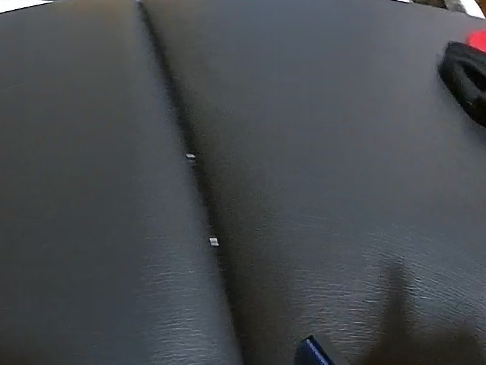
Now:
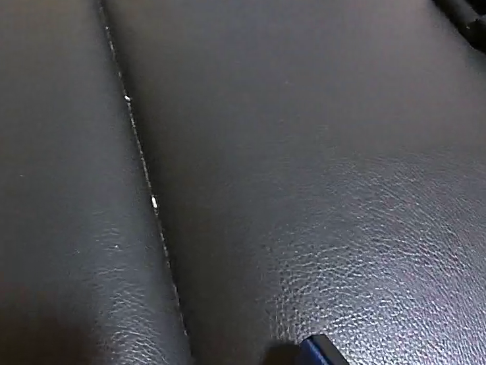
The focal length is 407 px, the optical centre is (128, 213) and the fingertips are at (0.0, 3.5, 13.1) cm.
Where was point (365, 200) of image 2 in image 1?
[381, 247]
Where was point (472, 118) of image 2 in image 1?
[475, 181]
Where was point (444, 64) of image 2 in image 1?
[450, 134]
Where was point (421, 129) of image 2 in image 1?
[427, 190]
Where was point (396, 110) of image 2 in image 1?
[407, 174]
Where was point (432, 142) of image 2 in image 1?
[437, 201]
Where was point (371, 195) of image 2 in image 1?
[386, 243]
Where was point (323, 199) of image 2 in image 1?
[349, 245]
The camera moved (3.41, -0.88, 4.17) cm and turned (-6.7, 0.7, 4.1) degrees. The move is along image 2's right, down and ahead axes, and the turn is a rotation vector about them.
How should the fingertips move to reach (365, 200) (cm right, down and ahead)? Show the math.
In image 1: (381, 247)
Lens distortion: too large to triangulate
Depth by eye ≈ 14.4 cm
Right of the camera ≈ 9.6 cm
Down from the camera ≈ -0.5 cm
Offset = (right, down, depth) - fingertips = (9.6, -0.5, 14.4) - (0.0, 3.5, 13.1) = (9.6, -4.0, 1.3) cm
Would the fingertips close on that exact spot? no
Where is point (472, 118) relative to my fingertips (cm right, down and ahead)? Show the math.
In image 1: (475, 181)
Lens distortion: too large to triangulate
Depth by eye ≈ 16.2 cm
Right of the camera ≈ 19.3 cm
Down from the camera ≈ -5.3 cm
Offset = (right, down, depth) - fingertips = (19.3, -5.3, 16.2) - (0.0, 3.5, 13.1) = (19.3, -8.8, 3.1) cm
Would the fingertips close on that exact spot? no
